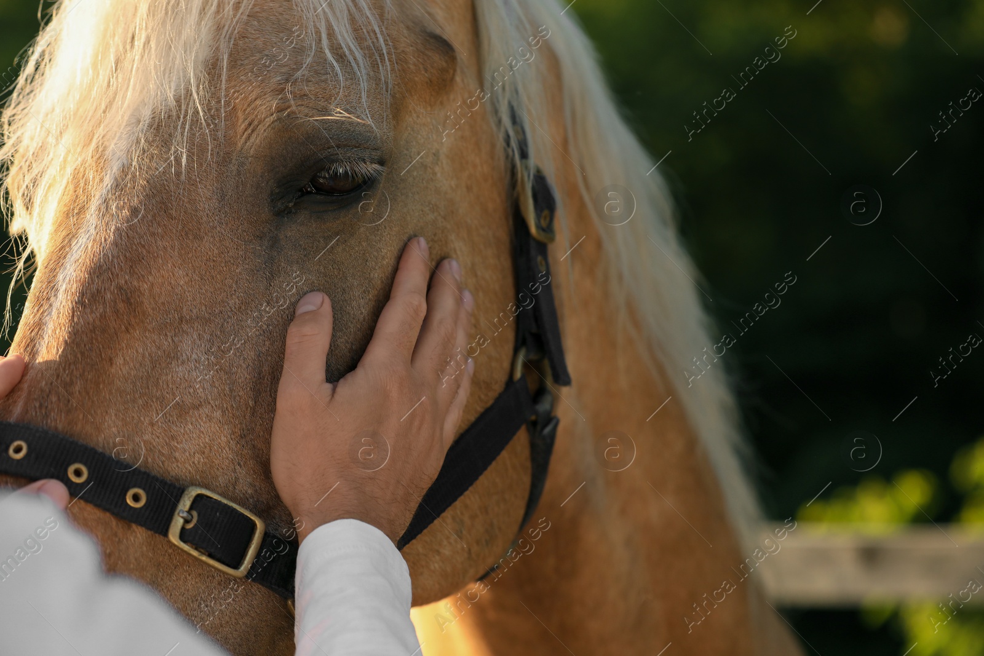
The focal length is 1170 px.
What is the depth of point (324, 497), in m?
0.620
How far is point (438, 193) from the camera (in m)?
0.701
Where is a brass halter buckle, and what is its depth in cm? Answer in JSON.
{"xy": [206, 557], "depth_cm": 60.5}
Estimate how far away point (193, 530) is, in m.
0.595
